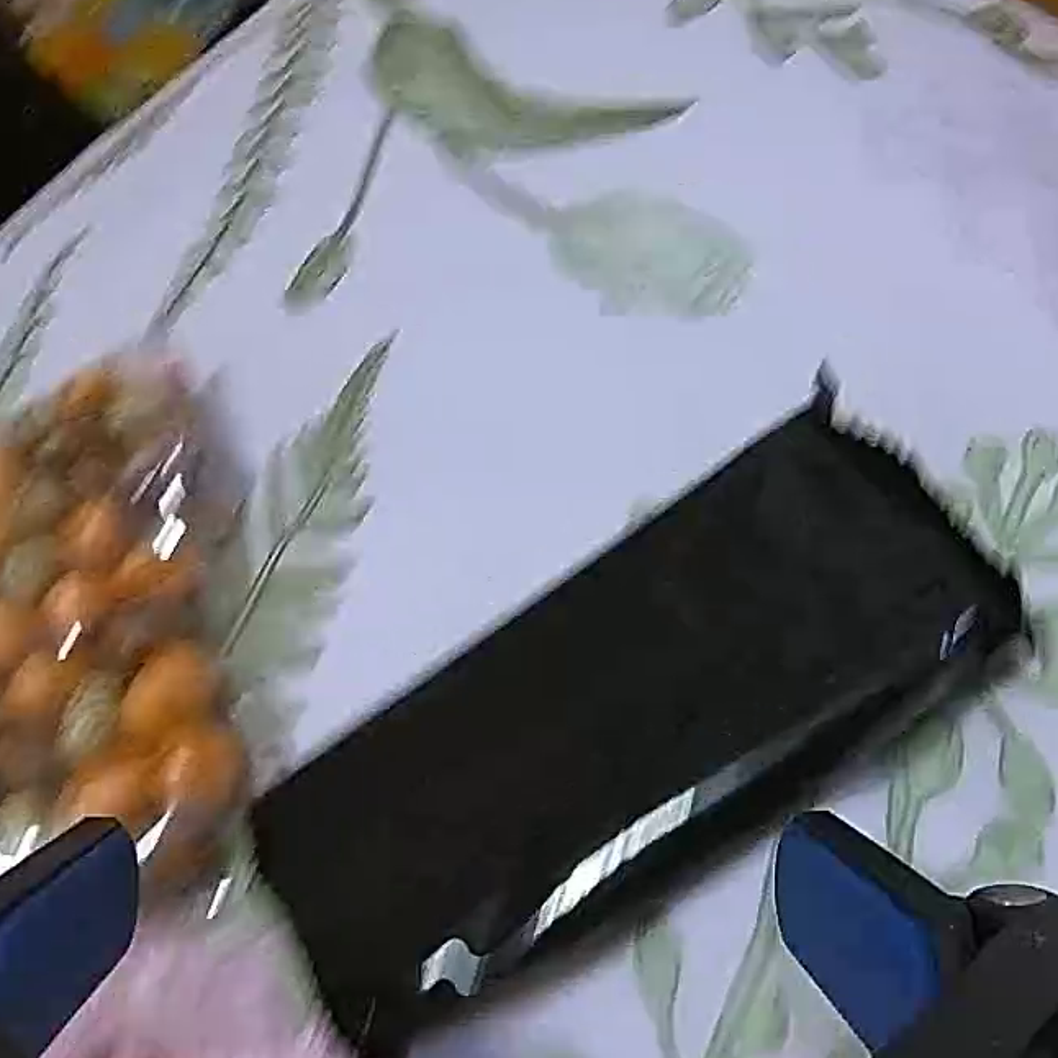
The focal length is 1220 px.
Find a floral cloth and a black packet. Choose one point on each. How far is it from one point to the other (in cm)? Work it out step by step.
Floral cloth: at (536, 205), depth ≈ 27.2 cm
Black packet: at (782, 618), depth ≈ 16.6 cm
Difference in the image plane ≈ 9.4 cm
Depth difference = 27.2 − 16.6 = 10.6 cm
Straight-line distance = √(difference in the image plane² + depth difference²) = √(9.4² + 10.6²) = 14.2 cm
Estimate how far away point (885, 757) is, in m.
0.17
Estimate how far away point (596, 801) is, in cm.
15.8
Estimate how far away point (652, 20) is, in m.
0.30
